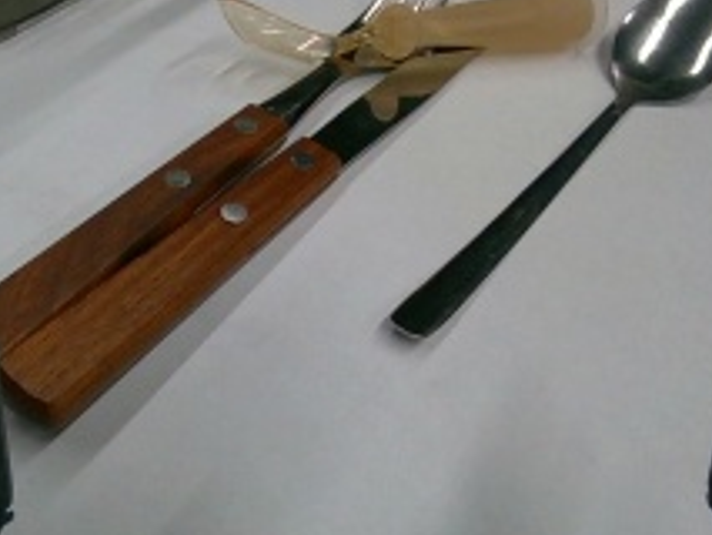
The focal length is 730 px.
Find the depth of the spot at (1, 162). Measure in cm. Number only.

17.5

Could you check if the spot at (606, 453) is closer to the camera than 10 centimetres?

No.

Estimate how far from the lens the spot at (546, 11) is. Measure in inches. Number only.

9.5

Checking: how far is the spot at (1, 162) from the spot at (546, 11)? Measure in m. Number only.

0.171

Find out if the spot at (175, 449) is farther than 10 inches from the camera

No.

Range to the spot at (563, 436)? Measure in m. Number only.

0.153

